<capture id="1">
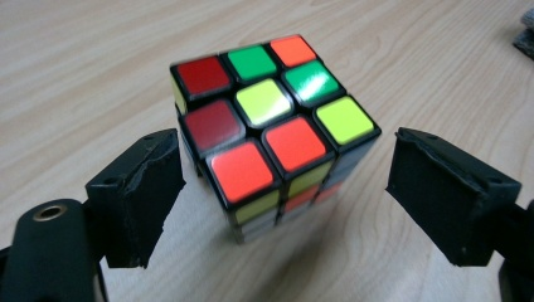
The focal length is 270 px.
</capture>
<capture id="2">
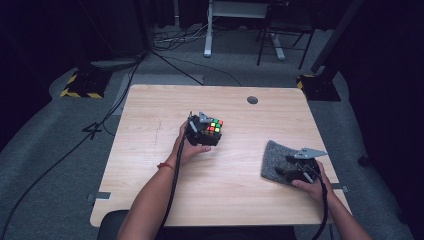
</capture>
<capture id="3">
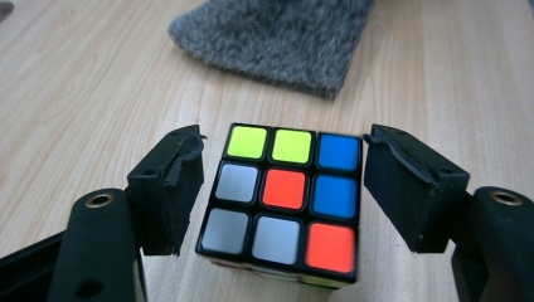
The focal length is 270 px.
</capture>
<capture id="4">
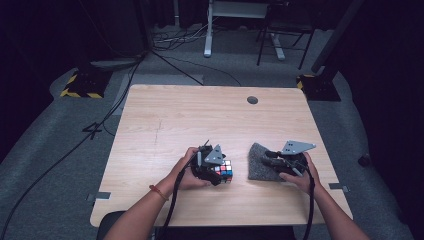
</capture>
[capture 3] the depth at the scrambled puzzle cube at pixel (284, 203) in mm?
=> 104 millimeters
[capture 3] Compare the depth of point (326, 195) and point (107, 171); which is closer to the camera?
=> Point (326, 195)
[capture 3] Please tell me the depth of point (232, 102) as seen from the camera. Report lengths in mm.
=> 198 millimeters
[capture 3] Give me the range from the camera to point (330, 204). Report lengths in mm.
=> 102 millimeters
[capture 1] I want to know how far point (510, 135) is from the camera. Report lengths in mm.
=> 158 millimeters
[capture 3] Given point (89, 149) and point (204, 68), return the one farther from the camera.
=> Point (204, 68)
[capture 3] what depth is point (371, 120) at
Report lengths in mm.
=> 179 millimeters
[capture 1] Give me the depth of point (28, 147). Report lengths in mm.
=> 145 millimeters
